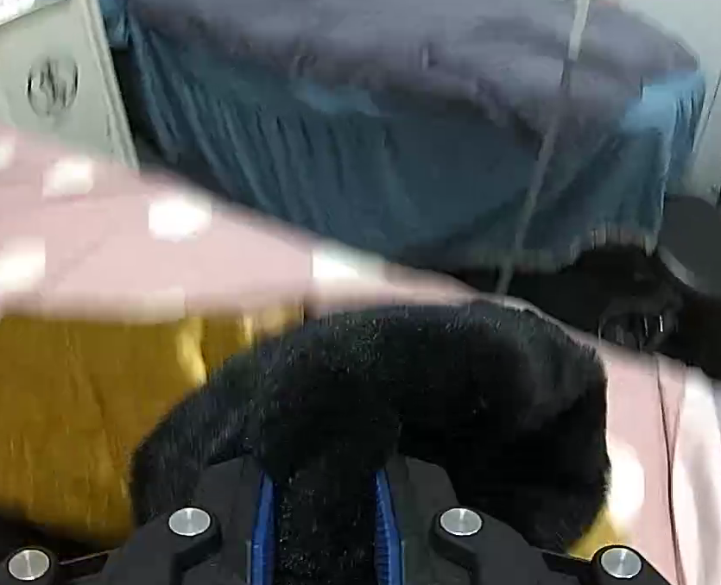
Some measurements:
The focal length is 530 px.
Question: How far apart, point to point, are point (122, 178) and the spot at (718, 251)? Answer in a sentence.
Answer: The spot at (718, 251) lies at a distance from point (122, 178) of about 1019 mm.

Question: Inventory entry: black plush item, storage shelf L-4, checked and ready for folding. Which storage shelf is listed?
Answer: Shelf L-4

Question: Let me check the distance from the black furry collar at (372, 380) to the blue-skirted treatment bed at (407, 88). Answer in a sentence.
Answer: The vector from the black furry collar at (372, 380) to the blue-skirted treatment bed at (407, 88) has a length of 856 mm.

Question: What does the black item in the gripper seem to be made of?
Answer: It seems to be made of soft, plush or faux-fur fabric.

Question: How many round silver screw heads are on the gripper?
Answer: There are four round silver screw heads.

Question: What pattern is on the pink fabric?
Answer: It has large white polka dots.

